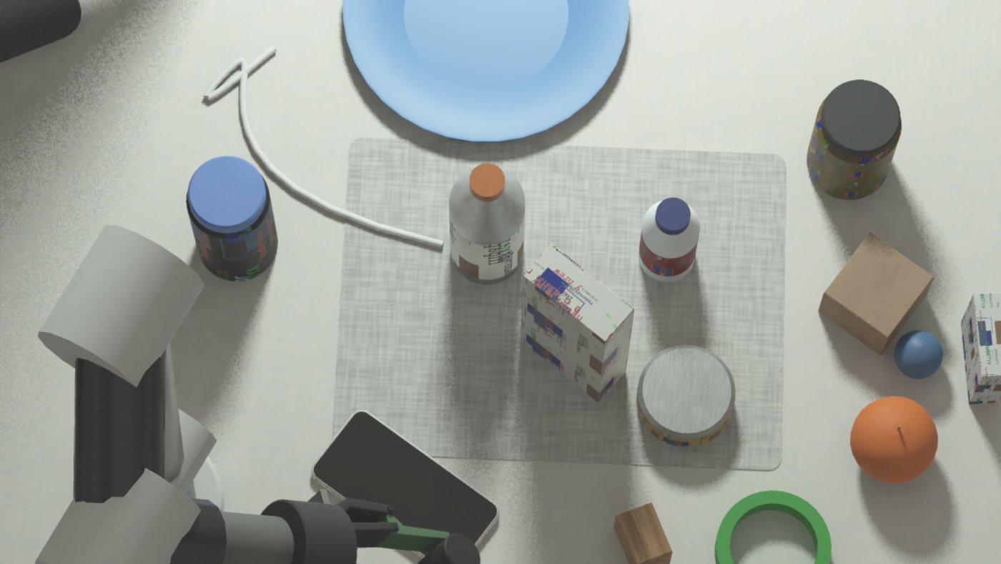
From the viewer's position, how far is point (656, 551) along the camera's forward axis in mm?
2846

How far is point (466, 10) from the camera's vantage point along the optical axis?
3.042 metres

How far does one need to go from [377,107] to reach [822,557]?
0.573 m

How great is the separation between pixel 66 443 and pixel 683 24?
673mm

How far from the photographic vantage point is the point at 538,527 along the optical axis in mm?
2897

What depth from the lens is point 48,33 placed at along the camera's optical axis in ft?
9.934

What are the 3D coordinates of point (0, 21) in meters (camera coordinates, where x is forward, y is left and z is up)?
(3.031, 0.453, 0.236)

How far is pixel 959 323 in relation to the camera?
2.956 metres

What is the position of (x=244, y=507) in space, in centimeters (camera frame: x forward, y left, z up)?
(290.2, 22.2, -19.5)

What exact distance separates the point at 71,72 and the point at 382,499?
0.492 meters

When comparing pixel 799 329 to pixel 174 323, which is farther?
pixel 799 329

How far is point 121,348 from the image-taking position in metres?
2.278

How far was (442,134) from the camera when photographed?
2990 mm

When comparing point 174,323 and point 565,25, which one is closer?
point 174,323

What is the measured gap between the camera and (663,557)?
2.852 m

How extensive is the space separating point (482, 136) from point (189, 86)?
271mm

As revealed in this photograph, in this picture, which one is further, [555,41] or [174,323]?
[555,41]
